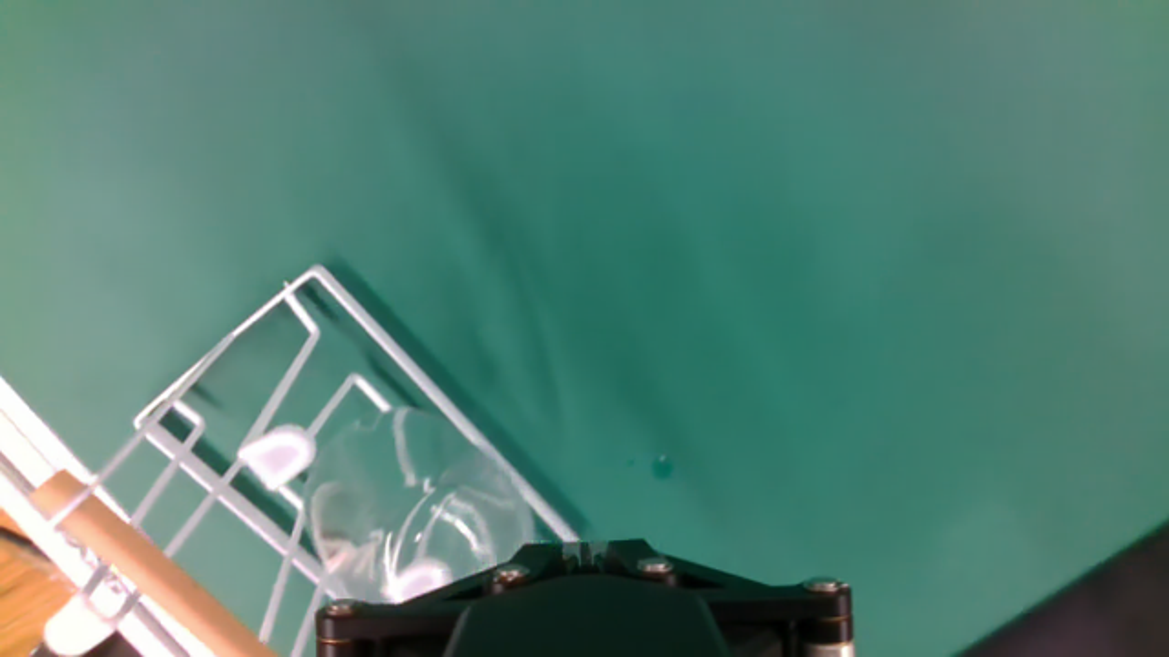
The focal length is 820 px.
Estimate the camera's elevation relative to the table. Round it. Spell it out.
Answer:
forty-five centimetres
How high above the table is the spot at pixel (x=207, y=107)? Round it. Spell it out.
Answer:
zero centimetres
